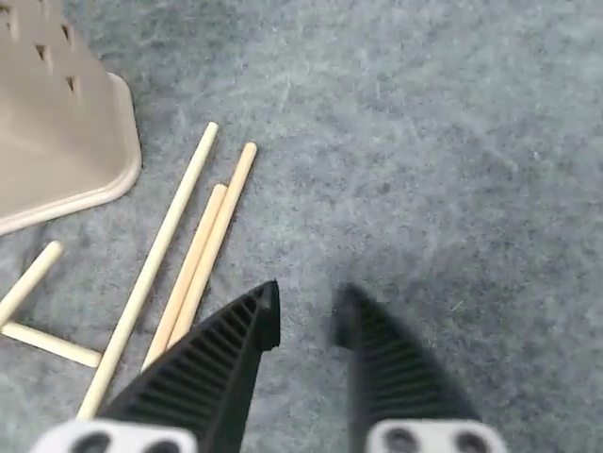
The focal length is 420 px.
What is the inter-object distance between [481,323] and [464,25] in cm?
13.6

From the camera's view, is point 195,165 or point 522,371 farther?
point 195,165

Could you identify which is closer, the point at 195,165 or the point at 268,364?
the point at 268,364

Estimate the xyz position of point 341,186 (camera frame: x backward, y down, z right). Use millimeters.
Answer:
(-179, -17, 13)

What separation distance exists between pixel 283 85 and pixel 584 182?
133 mm

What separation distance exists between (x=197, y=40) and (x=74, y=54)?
6.6cm

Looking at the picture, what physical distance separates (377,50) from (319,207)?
0.269 ft

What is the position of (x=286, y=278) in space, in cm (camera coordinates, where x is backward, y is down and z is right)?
(-16.8, 2.1, -1.0)

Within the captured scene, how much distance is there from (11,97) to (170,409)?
10.7 centimetres

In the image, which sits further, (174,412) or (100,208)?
(100,208)

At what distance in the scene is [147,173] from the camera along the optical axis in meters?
0.191

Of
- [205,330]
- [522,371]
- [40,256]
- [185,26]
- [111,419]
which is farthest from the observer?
[185,26]

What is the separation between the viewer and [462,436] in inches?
2.94

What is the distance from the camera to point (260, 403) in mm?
152

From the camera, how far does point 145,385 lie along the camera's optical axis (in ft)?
0.283

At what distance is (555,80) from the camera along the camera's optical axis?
0.182m

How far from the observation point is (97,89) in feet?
0.583

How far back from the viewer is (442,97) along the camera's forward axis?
0.611ft

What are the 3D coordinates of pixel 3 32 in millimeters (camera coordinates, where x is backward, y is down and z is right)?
(-121, -56, -89)

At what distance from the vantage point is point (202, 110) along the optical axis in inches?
7.86

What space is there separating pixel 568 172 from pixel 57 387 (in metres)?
0.214

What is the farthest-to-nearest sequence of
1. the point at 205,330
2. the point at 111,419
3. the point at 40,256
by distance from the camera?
the point at 40,256
the point at 205,330
the point at 111,419

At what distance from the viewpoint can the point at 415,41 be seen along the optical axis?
0.198 metres
